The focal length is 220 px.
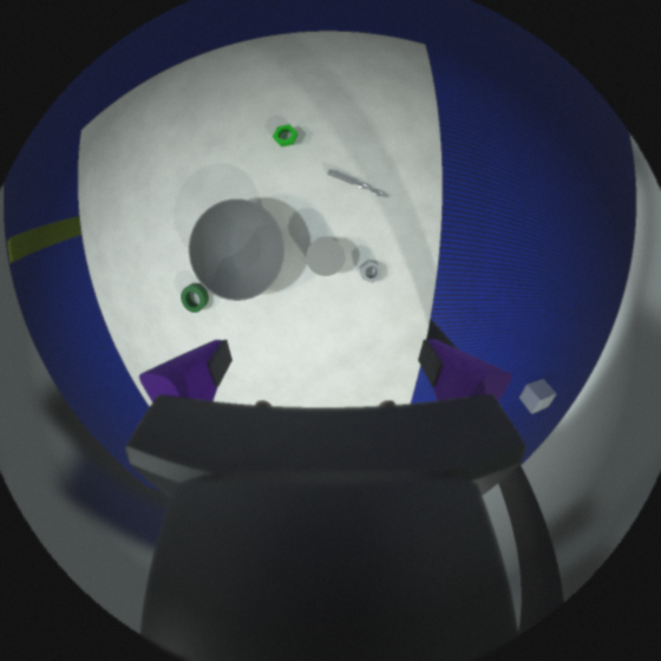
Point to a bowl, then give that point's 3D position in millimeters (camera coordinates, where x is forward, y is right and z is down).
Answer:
[236, 249], at (326, -153, -132)

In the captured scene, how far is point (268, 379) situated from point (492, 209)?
4.466 feet

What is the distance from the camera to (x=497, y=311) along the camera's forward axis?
119.3cm

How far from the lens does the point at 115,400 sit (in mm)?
1522

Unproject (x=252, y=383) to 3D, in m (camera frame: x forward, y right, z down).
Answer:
(0.469, -0.175, 0.117)

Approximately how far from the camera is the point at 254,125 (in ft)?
0.748

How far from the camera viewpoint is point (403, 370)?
468 mm

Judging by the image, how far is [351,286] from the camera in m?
0.371

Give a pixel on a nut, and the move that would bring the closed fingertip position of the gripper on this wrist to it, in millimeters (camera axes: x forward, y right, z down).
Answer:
[372,276], offset (249, 71, -98)

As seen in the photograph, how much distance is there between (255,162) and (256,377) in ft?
1.357

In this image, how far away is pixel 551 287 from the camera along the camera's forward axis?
3.633ft

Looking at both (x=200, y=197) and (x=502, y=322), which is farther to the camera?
(x=502, y=322)

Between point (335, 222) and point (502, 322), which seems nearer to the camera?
point (335, 222)

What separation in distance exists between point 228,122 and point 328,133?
0.167 m

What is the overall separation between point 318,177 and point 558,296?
211.4 centimetres

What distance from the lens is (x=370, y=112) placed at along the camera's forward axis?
0.225m

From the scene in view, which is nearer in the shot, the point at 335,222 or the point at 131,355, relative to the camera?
the point at 335,222

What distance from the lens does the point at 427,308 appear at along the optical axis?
397 millimetres

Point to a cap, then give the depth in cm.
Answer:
(325, 256), 31.5 cm

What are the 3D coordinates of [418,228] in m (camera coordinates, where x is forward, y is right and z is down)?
(0.324, 0.146, -0.169)
